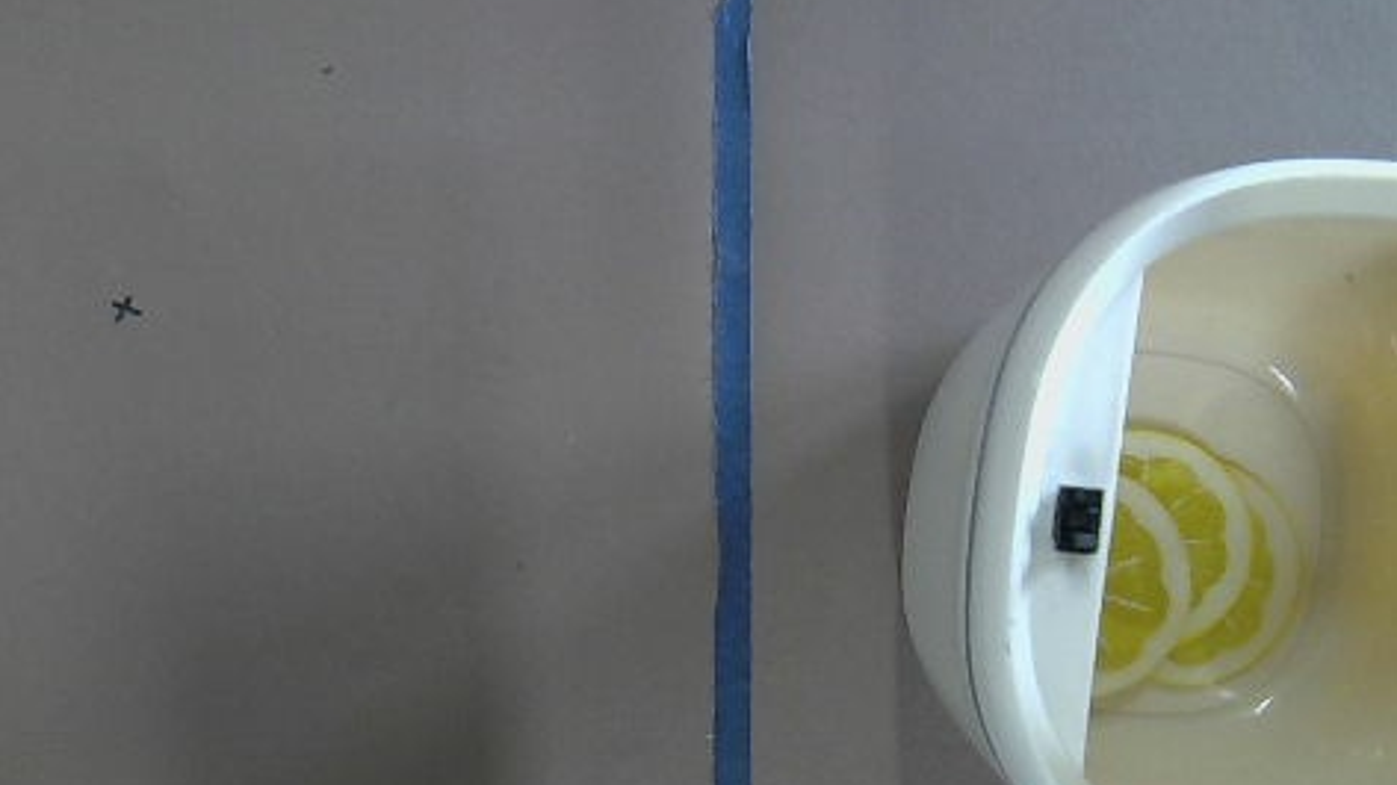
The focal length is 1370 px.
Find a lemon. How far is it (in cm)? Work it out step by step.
Location: (1147, 571)
Opposite edges: (1136, 682), (1159, 500)
Span in the image = sqrt((1159 - 1136)**2 + (682 - 500)**2) = 183 px
True span ~ 4.9 cm
Distance from the camera = focal length * true span / span in the image = 1370 * 4.9 / 183 = 36.7 cm
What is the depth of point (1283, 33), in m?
0.366
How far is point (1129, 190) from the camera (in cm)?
36.8
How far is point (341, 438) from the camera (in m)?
0.376
